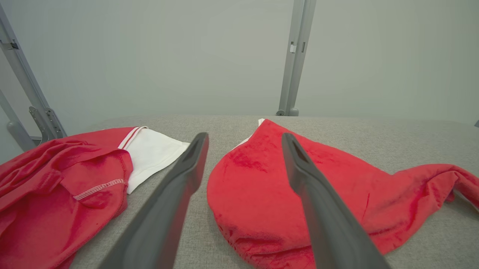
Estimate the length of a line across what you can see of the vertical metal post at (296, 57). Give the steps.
Physical size ≈ 6.9 cm
Edge pixels: (286, 56), (304, 58)
Size in the image = √((304 - 286)² + (58 - 56)²) = 18 px
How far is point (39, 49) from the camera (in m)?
0.615
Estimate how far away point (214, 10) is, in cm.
57.4
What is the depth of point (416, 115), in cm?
79.4
